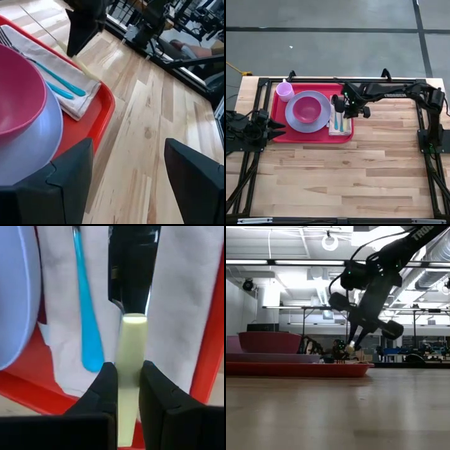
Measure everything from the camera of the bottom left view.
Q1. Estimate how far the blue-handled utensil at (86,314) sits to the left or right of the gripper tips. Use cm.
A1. 2.4cm left, more or less.

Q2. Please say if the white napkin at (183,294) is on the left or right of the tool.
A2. I'd say right.

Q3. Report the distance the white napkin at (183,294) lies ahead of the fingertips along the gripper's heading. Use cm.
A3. 2.3cm in the pointing direction.

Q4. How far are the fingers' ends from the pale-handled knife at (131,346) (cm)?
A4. Close to 2.0cm.

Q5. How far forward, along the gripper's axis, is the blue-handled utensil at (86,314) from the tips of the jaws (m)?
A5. About 0.060m.

